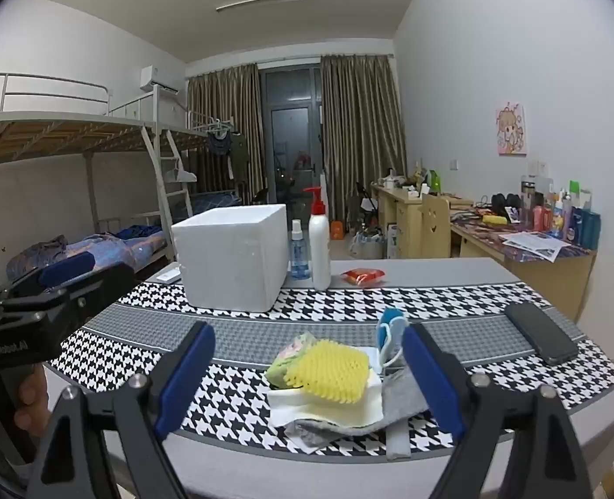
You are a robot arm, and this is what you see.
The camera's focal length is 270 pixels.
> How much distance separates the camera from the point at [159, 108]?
301.7 centimetres
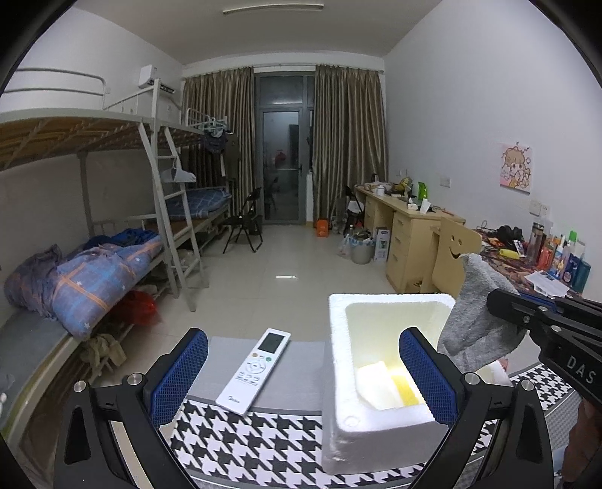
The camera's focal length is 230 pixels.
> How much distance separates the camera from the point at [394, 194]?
256.2 centimetres
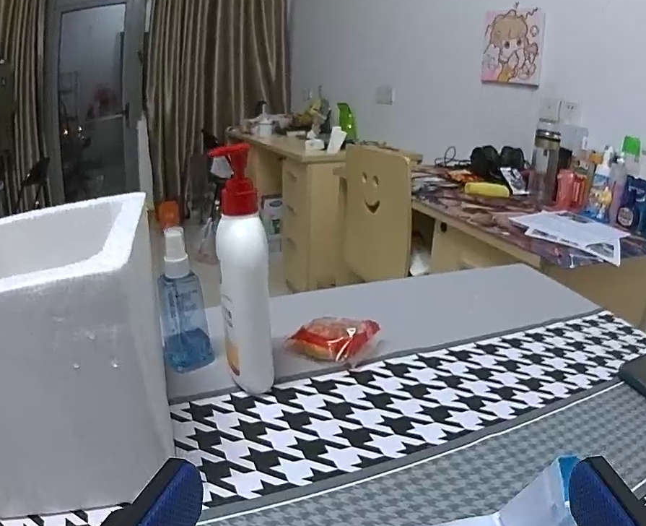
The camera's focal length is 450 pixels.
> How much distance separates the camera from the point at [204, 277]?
250.5 centimetres
